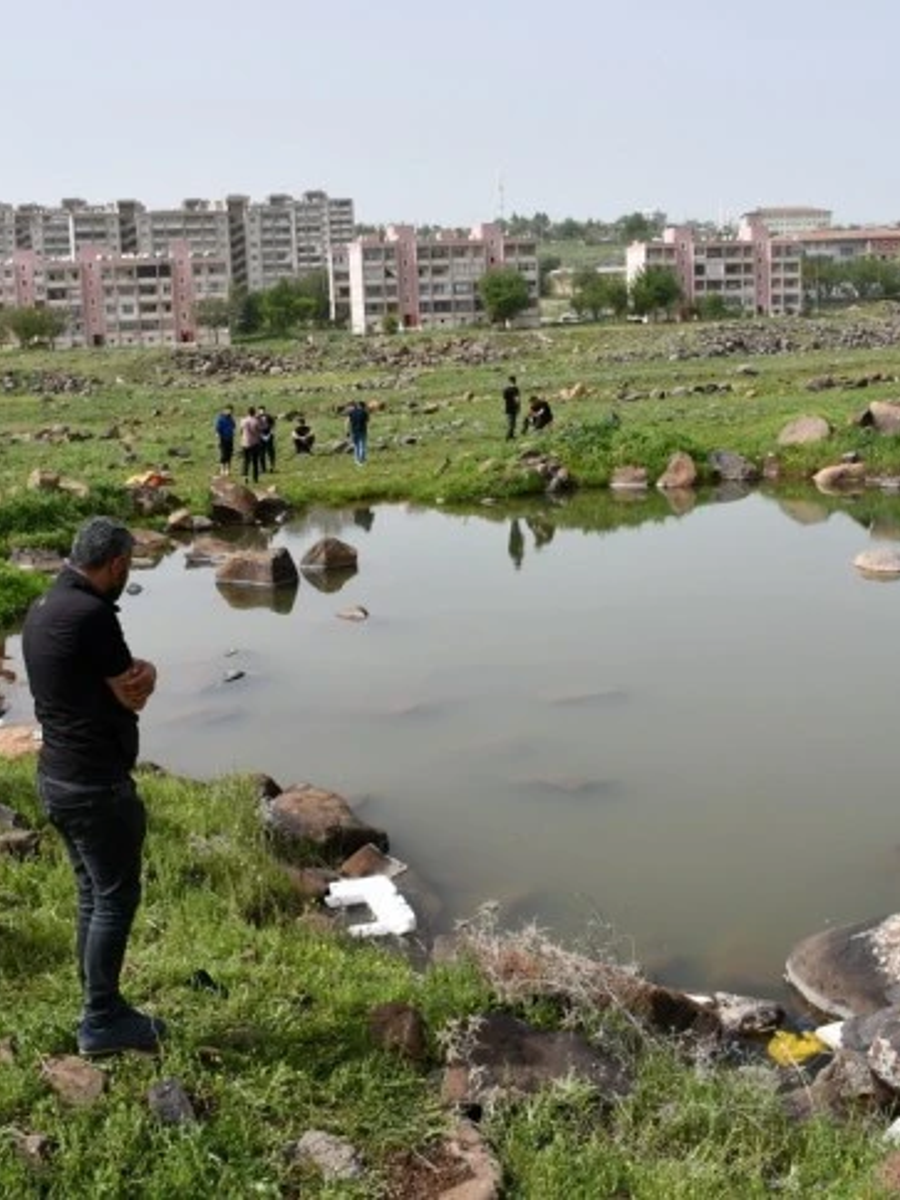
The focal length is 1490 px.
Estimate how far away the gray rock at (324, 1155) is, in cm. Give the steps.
Opposite edges: (300, 1136), (361, 1174)
Actual size ≈ 31.2 cm
Apparent size = √((361 - 300)² + (1174 - 1136)²) = 72 px
Distance = focal length · actual size / apparent size = 1490 · 31.2 / 72 = 645.7 cm
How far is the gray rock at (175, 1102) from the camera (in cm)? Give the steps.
Opposite edges: (147, 1104), (194, 1104)
Actual size ≈ 20.8 cm
Apparent size = 194 - 147 = 47 px
Distance = focal length · actual size / apparent size = 1490 · 20.8 / 47 = 659.4 cm
